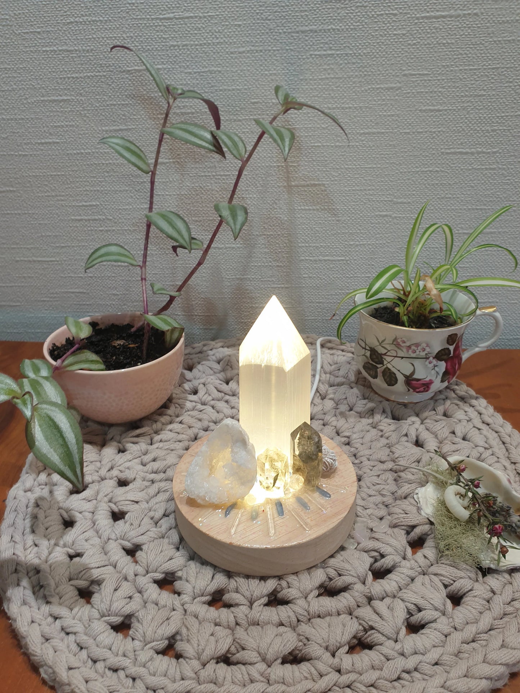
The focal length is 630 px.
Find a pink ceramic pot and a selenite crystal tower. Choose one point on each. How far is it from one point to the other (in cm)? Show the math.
Pink ceramic pot: at (121, 383), depth ≈ 41.1 cm
Selenite crystal tower: at (274, 382), depth ≈ 34.1 cm
Gap in the image plane ≈ 9.8 cm
Depth gap = 41.1 - 34.1 = 7.0 cm
Total distance = √(gap in the image plane² + depth gap²) = √(9.8² + 7.0²) = 12.0 cm
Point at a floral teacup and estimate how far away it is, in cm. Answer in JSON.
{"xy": [416, 352], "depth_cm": 43.4}
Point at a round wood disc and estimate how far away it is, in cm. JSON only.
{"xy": [269, 523], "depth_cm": 34.4}
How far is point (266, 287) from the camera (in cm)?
53.8
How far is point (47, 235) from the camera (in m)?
0.530
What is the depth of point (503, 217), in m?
0.504
